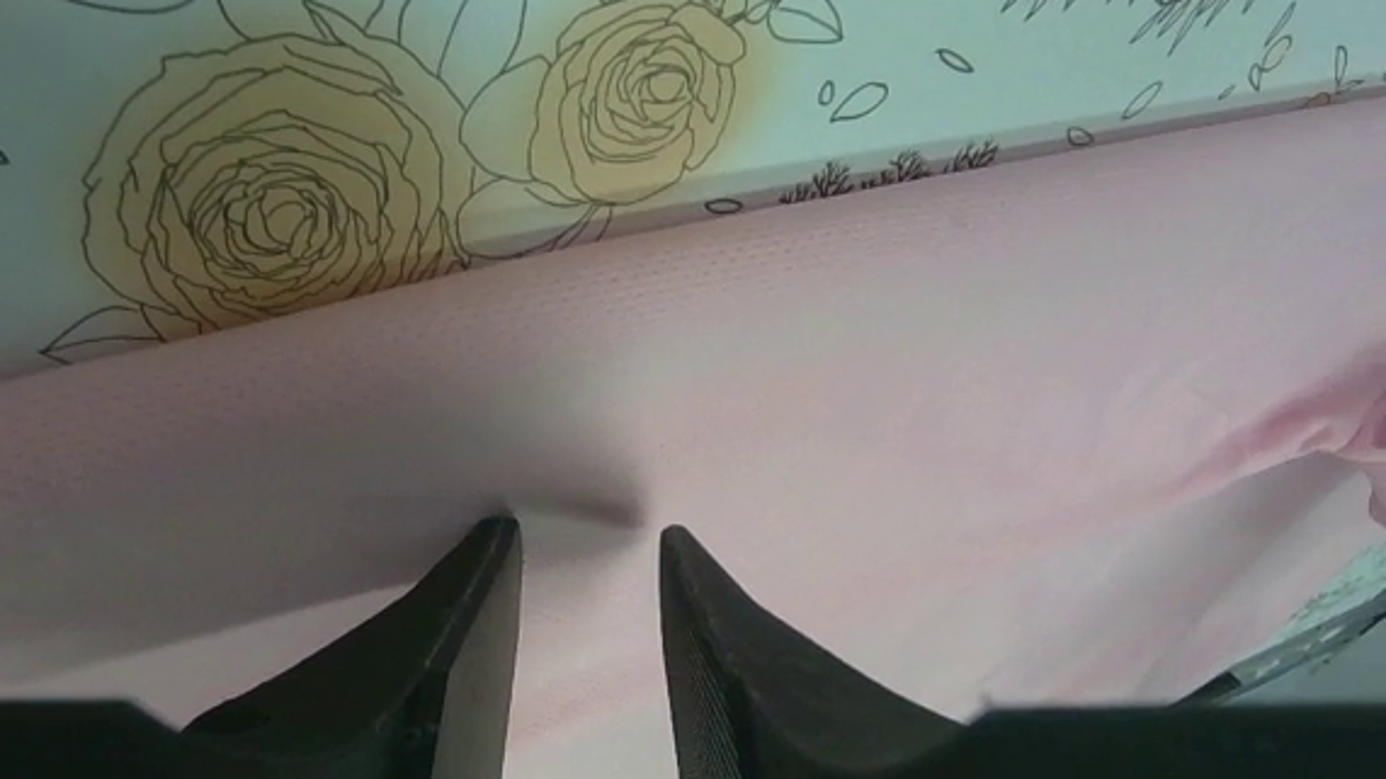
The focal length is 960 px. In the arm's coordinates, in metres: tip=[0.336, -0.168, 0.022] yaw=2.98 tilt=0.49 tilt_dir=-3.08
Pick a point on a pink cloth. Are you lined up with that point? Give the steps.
Pink cloth: at (989, 421)
Going straight down, the gripper lands at: (578, 533)
Gap right in the image ≈ 0.087 m
Gap up in the image ≈ -0.010 m (as if seen from straight overhead; perspective puts the point's pixel above the landing spot)
Image right, in the arm's axes = (cos(yaw), sin(yaw)) = (cos(2.98), sin(2.98)) = (-0.987, 0.161)
Image up, in the arm's axes = (-sin(yaw), cos(yaw)) = (-0.161, -0.987)
Move = gap right × image right + gap up × image up = 0.087 × (-0.987, 0.161) + (-0.010) × (-0.161, -0.987) = (-0.084, 0.024) m
Goal = tip + move = (0.336, -0.168) + (-0.084, 0.024) = (0.252, -0.144) m
Length of the move = √((-0.084)² + 0.024²) = 0.087 m
Lined up (within 0.02 m)? 0.087 ≥ 0.02, so no
